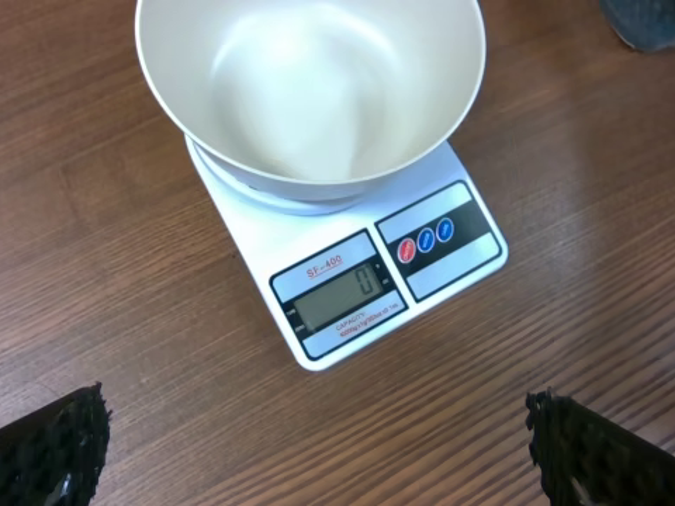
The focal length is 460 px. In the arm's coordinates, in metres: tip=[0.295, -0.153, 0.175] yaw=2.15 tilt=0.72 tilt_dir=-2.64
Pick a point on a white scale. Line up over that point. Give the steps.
White scale: at (359, 262)
Going straight down, the gripper lands at: (305, 390)
Offset right in the image ≈ 0.030 m
Offset up in the image ≈ 0.075 m
Image right, in the arm's axes = (cos(yaw), sin(yaw)) = (cos(2.15), sin(2.15)) = (-0.547, 0.837)
Image up, in the arm's axes = (-sin(yaw), cos(yaw)) = (-0.837, -0.547)
Move = offset right × image right + offset up × image up = 0.030 × (-0.547, 0.837) + 0.075 × (-0.837, -0.547) = (-0.079, -0.016) m
New position = tip + move = (0.295, -0.153) + (-0.079, -0.016) = (0.216, -0.169) m
Distance to move = √((-0.079)² + (-0.016)²) = 0.081 m
Lined up before the move (within 0.02 m)? 0.081 ≥ 0.02, so no
